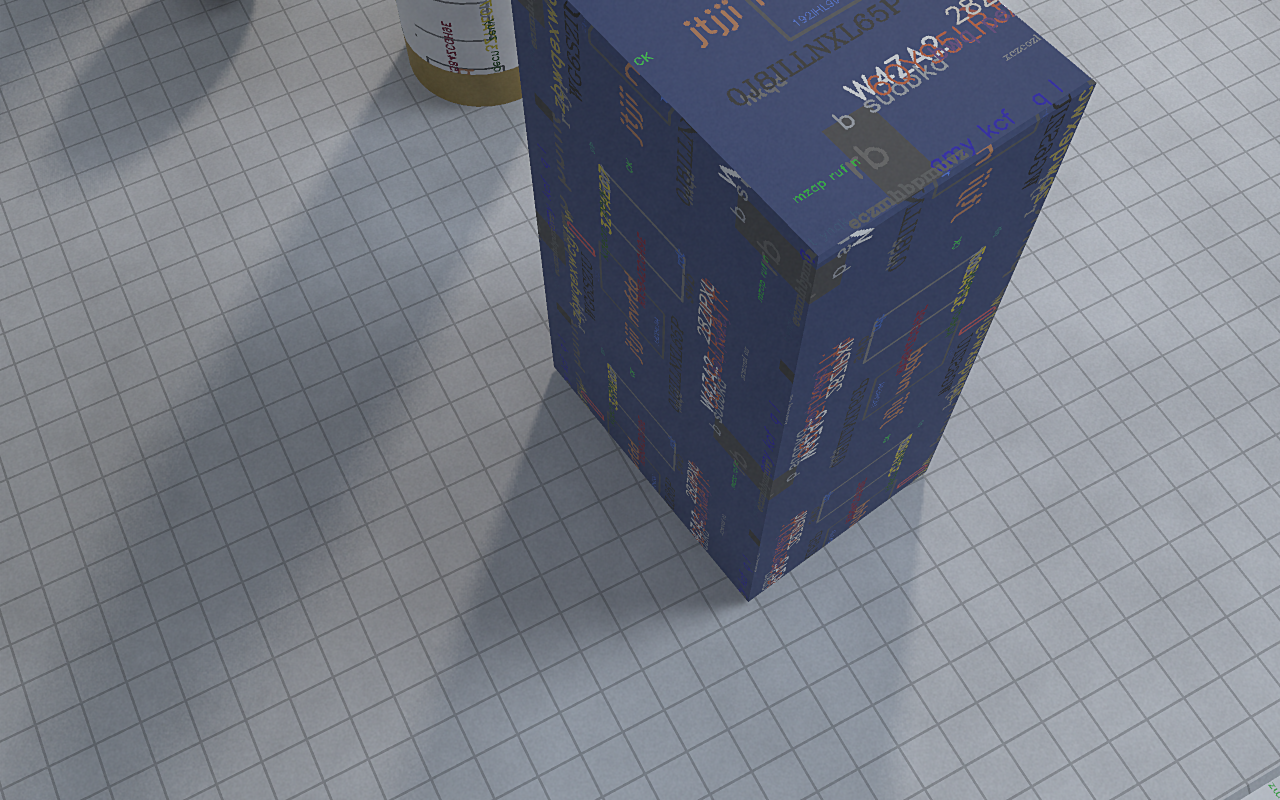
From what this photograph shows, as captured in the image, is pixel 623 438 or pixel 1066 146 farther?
pixel 623 438

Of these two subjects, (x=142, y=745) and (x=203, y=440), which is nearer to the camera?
(x=142, y=745)

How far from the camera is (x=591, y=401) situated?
366 mm

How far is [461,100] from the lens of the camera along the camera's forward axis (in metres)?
0.425

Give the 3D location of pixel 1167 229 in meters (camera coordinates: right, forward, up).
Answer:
(0.161, 0.403, 0.052)

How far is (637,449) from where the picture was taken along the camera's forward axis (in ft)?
1.162

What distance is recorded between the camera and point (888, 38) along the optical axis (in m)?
0.231

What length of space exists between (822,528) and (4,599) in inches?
8.44

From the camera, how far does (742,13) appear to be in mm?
234

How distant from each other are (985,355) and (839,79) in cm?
17.4

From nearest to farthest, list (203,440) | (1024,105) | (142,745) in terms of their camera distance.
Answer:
(1024,105), (142,745), (203,440)

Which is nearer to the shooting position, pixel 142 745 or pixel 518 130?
pixel 142 745

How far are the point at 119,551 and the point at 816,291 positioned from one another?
0.224m

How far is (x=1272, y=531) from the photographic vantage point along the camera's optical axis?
35.6cm

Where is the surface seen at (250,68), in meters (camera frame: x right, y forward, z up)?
(-0.128, 0.435, 0.109)

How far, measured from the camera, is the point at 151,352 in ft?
1.258

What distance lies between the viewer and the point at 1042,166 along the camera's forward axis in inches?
9.49

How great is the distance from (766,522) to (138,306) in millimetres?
206

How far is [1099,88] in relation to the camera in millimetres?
430

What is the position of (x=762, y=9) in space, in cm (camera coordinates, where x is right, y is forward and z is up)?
(2.2, 23.4, 6.9)

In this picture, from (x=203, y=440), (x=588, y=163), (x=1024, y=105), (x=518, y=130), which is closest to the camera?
(x=1024, y=105)

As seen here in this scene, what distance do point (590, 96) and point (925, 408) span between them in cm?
11.7

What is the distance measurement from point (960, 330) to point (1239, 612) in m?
0.127
